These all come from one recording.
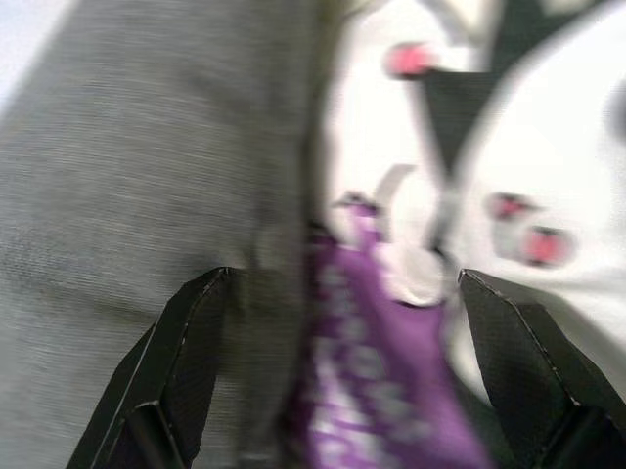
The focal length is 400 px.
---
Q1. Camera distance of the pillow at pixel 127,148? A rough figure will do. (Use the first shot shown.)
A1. 10 centimeters

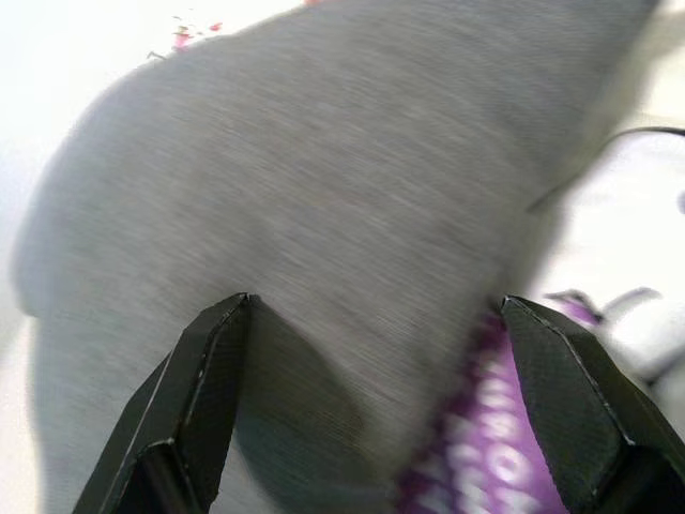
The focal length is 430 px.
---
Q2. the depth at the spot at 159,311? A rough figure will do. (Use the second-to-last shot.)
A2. 10 centimeters

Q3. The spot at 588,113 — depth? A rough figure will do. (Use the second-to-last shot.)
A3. 10 centimeters

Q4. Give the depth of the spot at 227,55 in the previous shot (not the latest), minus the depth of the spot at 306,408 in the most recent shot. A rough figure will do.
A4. 2 centimeters

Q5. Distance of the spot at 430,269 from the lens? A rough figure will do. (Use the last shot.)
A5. 11 centimeters

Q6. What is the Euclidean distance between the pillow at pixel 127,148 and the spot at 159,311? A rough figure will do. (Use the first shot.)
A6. 4 centimeters

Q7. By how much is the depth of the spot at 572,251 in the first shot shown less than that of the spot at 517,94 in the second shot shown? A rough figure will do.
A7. 2 centimeters

